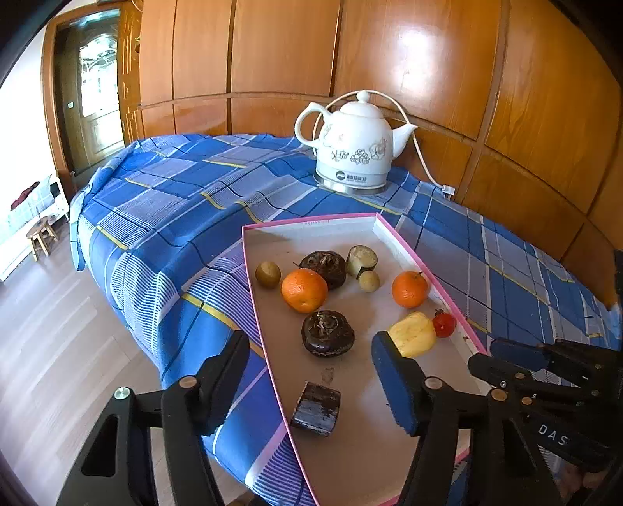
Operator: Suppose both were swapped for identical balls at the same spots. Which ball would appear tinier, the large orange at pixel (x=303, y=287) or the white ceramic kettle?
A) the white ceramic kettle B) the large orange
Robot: A) the white ceramic kettle
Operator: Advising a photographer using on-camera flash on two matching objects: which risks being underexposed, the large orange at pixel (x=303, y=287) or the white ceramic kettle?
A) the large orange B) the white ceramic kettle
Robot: B) the white ceramic kettle
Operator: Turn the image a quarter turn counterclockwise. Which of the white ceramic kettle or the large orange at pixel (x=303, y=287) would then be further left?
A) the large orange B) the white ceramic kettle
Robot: B) the white ceramic kettle
